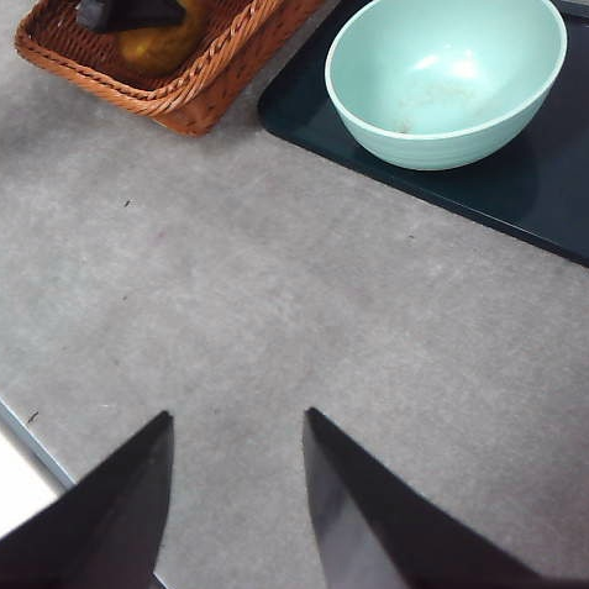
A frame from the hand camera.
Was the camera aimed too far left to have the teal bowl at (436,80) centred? yes
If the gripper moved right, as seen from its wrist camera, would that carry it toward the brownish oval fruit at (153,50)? no
